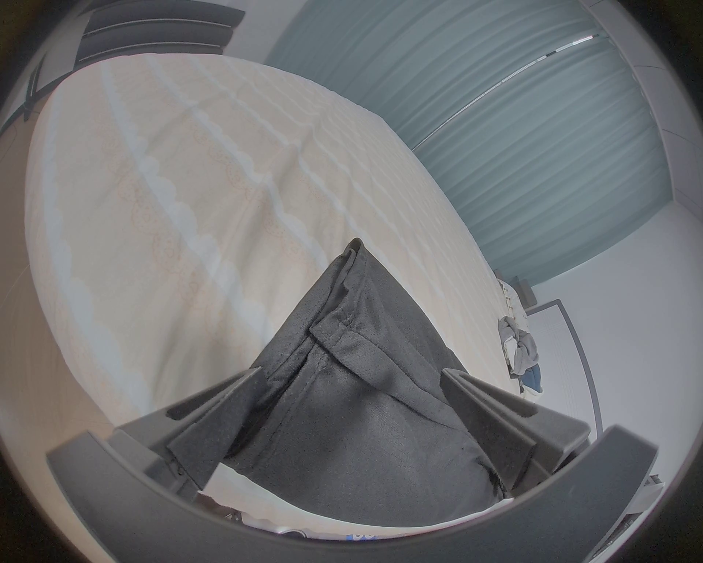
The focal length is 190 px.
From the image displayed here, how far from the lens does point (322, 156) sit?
9.20 inches

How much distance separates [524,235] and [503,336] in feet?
4.553

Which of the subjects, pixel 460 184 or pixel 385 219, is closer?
pixel 385 219

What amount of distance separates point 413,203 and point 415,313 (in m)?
0.323

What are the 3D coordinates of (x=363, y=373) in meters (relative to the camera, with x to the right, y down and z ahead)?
(0.009, 0.065, 0.127)

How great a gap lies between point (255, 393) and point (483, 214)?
186.3cm

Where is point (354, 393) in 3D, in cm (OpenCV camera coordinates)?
(0.2, 7.7, 12.1)

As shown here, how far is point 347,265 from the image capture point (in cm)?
16.3

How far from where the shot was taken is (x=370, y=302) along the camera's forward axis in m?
0.158

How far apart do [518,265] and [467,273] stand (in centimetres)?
163.7

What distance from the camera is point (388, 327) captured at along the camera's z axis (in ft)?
0.527

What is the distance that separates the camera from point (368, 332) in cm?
14.2

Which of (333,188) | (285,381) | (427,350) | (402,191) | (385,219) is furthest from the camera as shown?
(402,191)

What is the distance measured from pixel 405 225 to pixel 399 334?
21.3cm

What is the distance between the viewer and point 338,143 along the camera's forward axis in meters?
0.292

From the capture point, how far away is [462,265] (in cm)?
50.4

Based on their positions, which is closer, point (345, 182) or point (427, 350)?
point (427, 350)

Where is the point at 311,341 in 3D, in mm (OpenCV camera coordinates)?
(-26, 39, 118)

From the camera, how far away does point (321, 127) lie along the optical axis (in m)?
0.280

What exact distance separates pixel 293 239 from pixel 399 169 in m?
0.496

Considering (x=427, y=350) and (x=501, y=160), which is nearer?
(x=427, y=350)

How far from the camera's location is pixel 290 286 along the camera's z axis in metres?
0.129

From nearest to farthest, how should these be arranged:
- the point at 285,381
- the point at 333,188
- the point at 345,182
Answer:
1. the point at 285,381
2. the point at 333,188
3. the point at 345,182
